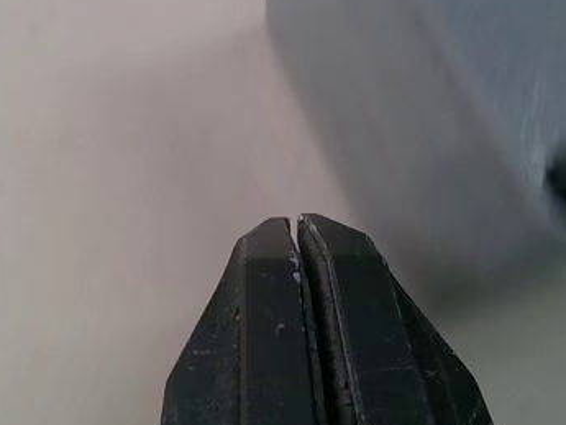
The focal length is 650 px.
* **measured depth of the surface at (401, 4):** 3 inches
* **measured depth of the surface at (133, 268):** 4 inches
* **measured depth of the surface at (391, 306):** 3 inches
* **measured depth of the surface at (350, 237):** 3 inches
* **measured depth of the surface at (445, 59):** 3 inches
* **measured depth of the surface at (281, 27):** 5 inches
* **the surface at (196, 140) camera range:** 5 inches
